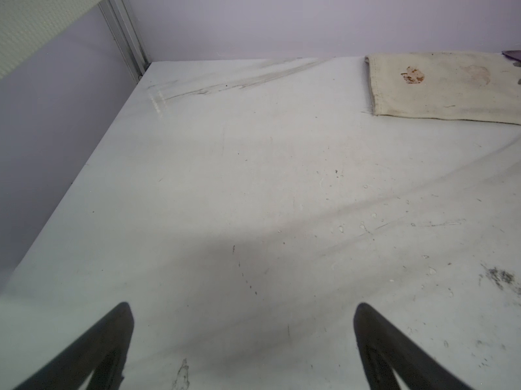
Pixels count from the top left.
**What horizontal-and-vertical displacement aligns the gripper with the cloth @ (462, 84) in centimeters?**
27.0 centimeters right and 7.8 centimeters up

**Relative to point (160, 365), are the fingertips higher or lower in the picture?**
higher

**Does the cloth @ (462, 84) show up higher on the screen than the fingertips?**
yes

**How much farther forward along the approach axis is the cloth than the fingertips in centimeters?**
approx. 23.0 centimeters

